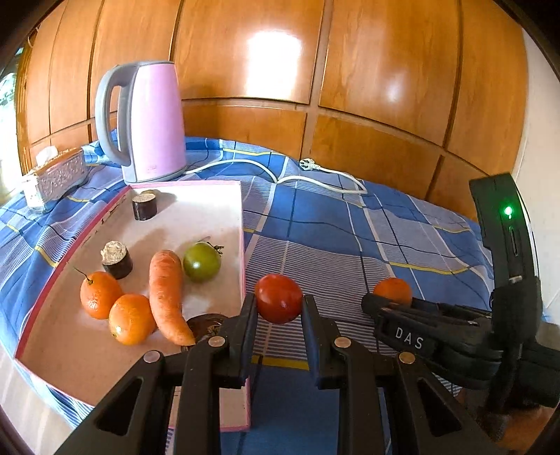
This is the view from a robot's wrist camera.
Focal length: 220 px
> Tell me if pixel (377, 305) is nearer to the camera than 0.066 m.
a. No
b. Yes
a
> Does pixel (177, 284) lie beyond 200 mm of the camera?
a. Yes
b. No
b
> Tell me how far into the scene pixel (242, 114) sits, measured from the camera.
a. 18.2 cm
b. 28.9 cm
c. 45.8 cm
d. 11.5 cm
c
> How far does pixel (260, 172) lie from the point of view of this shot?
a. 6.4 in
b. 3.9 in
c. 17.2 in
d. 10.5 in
c
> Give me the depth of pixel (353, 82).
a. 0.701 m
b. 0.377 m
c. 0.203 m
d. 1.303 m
b
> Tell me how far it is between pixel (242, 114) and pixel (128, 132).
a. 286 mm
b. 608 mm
a
